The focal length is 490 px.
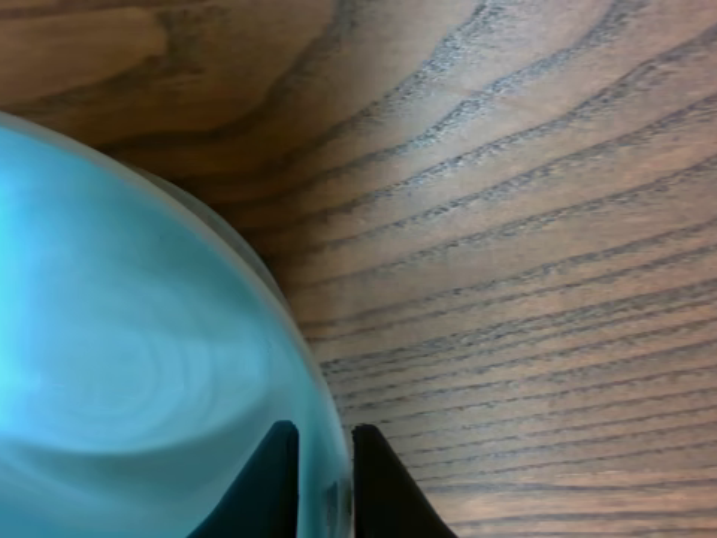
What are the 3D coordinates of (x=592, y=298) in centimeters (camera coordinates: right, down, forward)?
(5.5, 0.7, 11.7)

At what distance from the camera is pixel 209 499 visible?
123 millimetres

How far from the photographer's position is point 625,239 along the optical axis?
0.371 ft

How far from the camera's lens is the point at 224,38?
0.320 feet

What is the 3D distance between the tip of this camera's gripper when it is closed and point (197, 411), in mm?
41

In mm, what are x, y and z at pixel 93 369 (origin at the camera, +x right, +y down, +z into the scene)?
(-65, 25, 115)

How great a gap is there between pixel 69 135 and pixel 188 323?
49 mm

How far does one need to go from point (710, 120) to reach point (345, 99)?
0.077m

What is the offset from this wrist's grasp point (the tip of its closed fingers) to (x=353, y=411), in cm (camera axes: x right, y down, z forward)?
(0.5, 0.2, 2.9)

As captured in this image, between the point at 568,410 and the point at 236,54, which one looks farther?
the point at 568,410

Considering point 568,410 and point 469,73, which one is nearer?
point 469,73

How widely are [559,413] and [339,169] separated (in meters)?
0.083

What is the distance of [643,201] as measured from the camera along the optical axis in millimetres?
110

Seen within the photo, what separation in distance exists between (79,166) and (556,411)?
0.415 ft

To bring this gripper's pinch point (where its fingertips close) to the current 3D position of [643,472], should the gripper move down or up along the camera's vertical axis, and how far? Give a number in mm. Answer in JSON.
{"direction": "down", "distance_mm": 20}

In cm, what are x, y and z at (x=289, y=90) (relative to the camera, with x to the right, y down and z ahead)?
(-1.5, -3.7, 10.1)

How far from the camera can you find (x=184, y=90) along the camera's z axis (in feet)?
0.328

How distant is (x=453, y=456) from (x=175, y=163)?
100 millimetres

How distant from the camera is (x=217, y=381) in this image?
11.6 cm

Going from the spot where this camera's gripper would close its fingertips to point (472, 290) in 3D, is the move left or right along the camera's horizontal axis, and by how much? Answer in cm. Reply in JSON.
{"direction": "right", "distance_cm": 3.3}

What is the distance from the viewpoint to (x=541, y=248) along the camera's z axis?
4.45 inches

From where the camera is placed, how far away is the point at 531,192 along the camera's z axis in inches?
4.29

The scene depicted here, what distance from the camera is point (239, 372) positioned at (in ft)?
0.380

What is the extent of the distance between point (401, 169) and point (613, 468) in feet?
0.320
